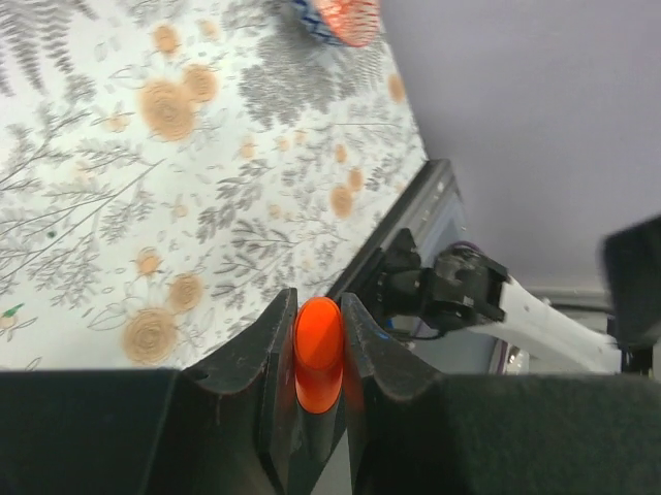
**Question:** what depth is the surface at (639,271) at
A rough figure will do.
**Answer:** About 20 cm from the camera.

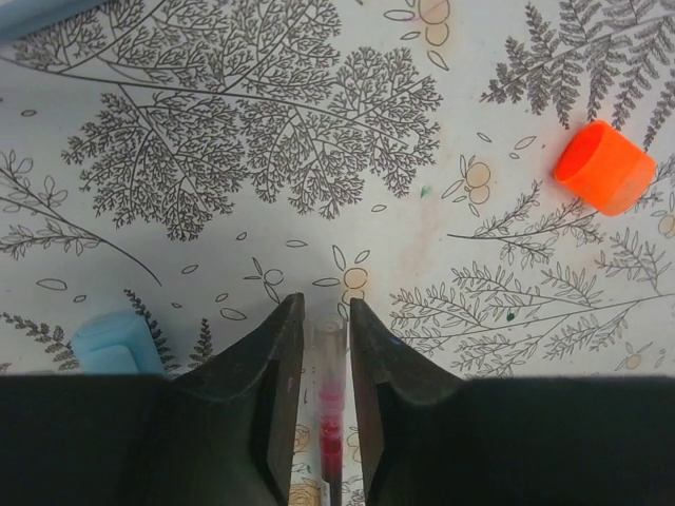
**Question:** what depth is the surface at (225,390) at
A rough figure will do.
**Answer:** About 7 cm from the camera.

